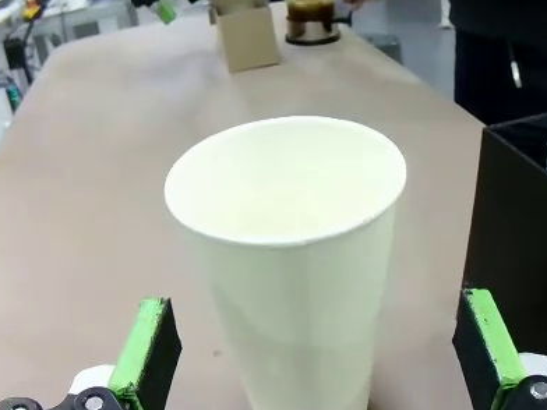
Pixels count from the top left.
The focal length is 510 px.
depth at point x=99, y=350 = 331 mm
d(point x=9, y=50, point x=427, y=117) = 2254 mm
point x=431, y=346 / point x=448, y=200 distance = 166 mm
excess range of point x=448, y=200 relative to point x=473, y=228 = 158 mm
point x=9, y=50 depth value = 2159 mm
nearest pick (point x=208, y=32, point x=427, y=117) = point x=427, y=117
